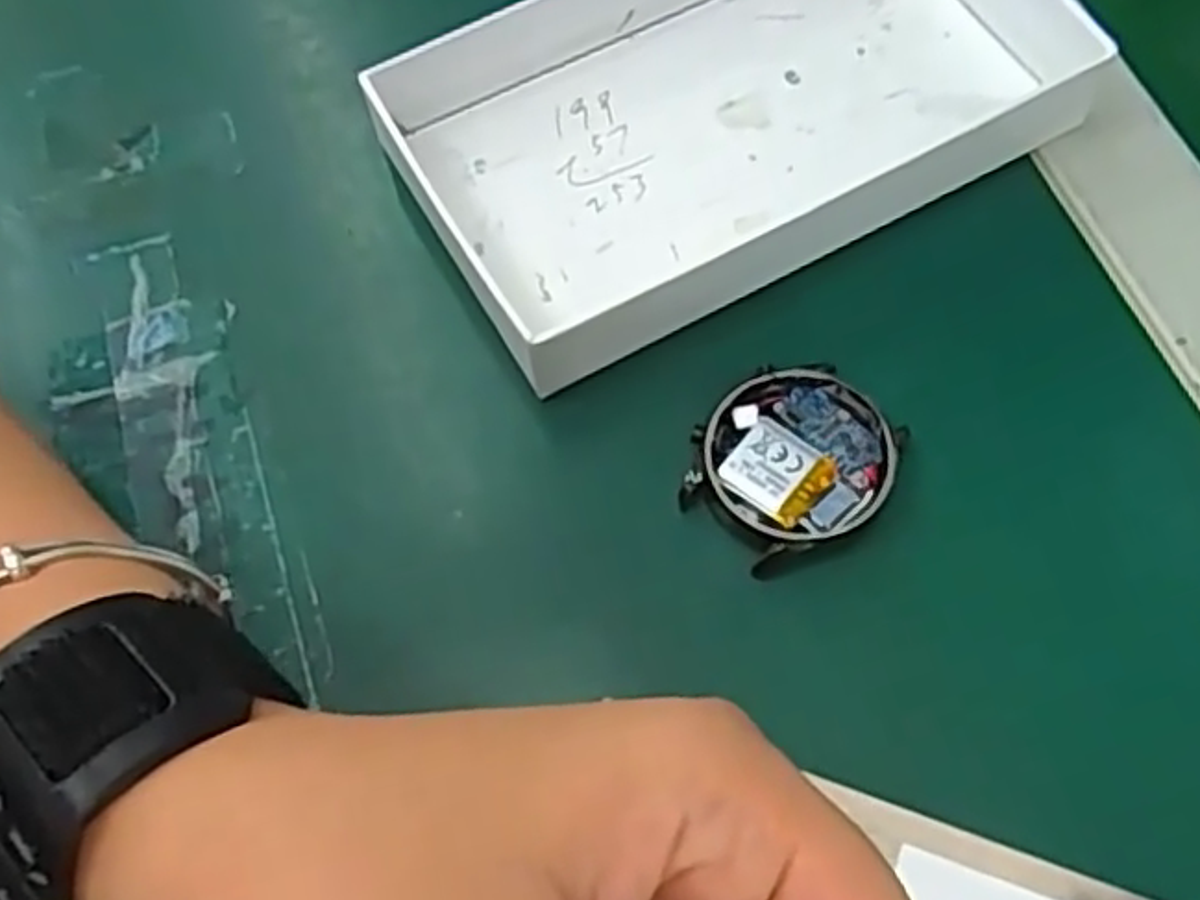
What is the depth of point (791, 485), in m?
0.26
